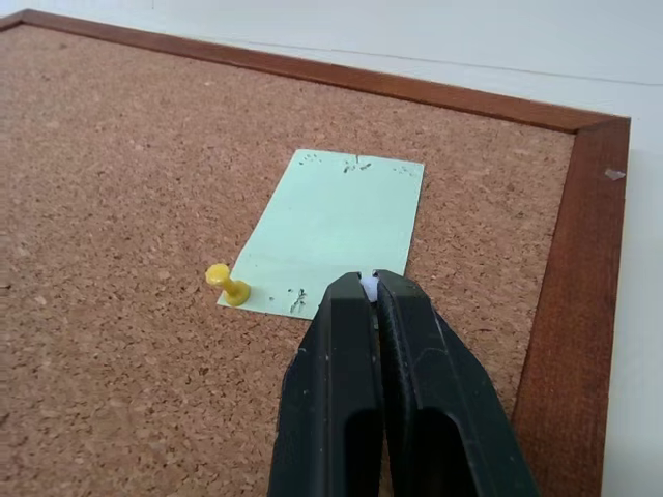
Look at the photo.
What's the distance from my viewpoint to pixel 415,156 (centimeters)? Tell me briefly.
Maybe 15.6 centimetres.

How far is pixel 265,388 to pixel 427,269 (centimeters)? Tell me briefly.
Approximately 5.6 centimetres.

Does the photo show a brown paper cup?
no

